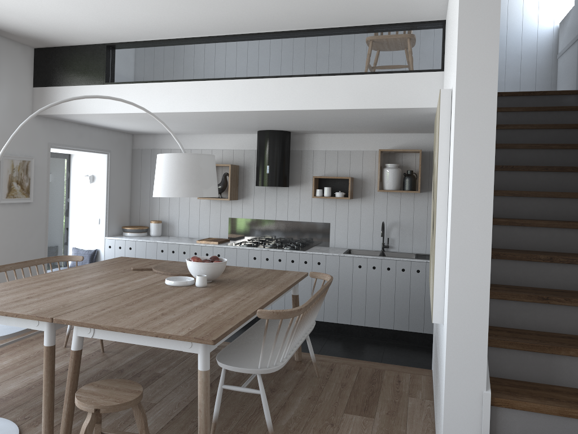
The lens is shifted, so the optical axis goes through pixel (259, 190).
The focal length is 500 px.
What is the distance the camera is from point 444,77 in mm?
3826

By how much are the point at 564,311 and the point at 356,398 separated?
60.2 inches

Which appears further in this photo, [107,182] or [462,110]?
[107,182]

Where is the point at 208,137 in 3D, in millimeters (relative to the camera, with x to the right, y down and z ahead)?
(-702, -704, 6680)

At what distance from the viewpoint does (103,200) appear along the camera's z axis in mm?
6517

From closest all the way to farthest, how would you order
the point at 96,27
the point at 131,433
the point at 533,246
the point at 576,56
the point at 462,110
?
the point at 462,110, the point at 131,433, the point at 533,246, the point at 96,27, the point at 576,56

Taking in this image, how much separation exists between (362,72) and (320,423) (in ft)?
9.01

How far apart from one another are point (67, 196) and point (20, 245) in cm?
160

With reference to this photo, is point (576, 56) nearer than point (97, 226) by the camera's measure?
Yes

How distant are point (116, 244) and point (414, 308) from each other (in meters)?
3.72

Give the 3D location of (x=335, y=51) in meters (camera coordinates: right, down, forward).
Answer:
(0.65, -1.20, 4.31)

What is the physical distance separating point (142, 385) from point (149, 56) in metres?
3.01

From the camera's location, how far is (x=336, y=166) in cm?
613

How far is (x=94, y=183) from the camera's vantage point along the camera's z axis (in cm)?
656

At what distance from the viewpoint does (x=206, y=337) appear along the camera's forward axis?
240 cm

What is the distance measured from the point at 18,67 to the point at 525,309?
16.1ft

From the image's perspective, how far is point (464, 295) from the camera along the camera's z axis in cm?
228

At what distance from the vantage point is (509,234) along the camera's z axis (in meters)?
3.23

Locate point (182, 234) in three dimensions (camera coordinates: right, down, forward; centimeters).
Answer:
(-106, 61, 679)

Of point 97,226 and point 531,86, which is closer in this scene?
point 531,86

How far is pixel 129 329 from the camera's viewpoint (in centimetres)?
251

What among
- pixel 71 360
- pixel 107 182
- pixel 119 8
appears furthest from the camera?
pixel 107 182

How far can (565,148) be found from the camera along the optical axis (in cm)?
385
